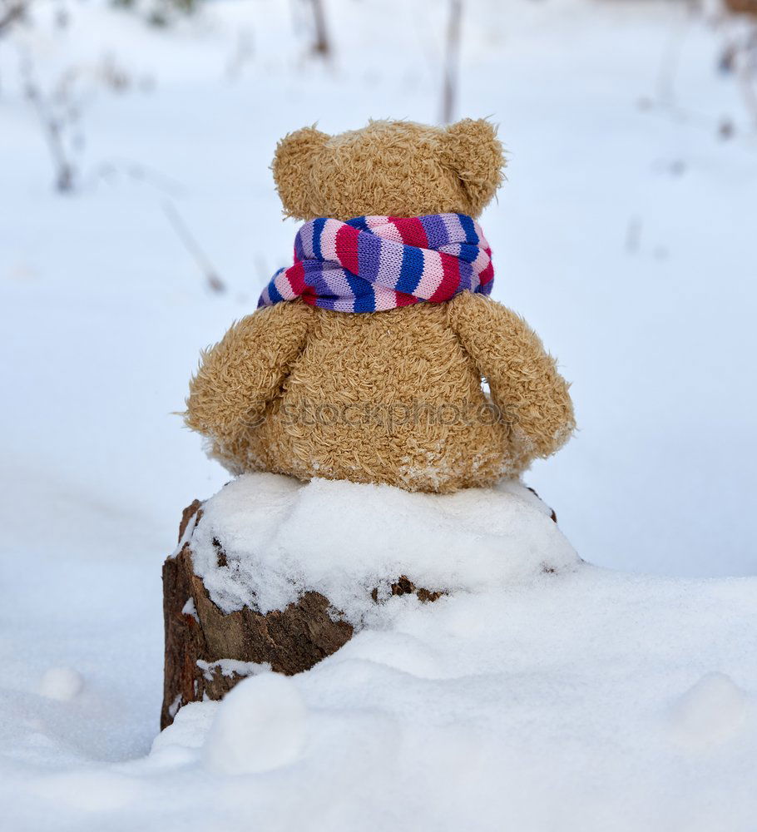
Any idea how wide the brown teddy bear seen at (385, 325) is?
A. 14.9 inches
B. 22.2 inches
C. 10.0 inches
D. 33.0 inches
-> C
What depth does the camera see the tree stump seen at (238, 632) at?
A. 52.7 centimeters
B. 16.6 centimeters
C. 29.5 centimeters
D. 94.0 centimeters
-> D
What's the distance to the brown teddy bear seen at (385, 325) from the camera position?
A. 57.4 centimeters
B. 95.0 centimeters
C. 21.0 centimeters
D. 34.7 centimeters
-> B
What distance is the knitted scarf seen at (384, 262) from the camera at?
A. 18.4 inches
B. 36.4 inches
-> B
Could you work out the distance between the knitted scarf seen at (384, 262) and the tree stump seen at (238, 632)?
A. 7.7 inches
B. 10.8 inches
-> B
